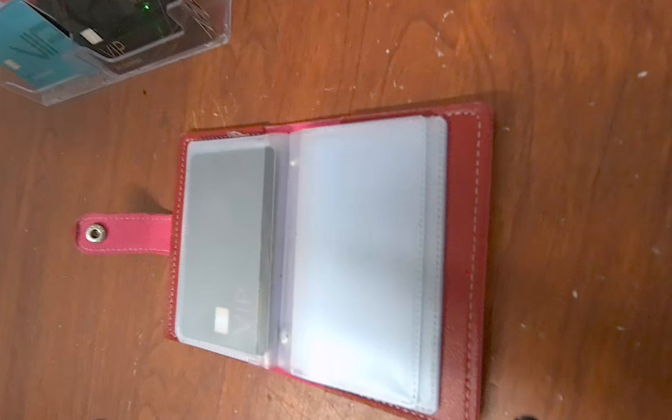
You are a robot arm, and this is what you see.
What depth does the camera see the surface at x=74, y=18 at?

21.7 centimeters

What distance is the dark grey credit card @ x=228, y=245 from the camera at?

18.7 centimeters

Which of the surface at x=565, y=343 and the surface at x=262, y=388 is at the front, depth-wise?

the surface at x=565, y=343

I'd like the distance from the camera to the surface at x=383, y=202.

15.1 centimeters

Give me the depth of the surface at x=384, y=203.

15.0 centimeters

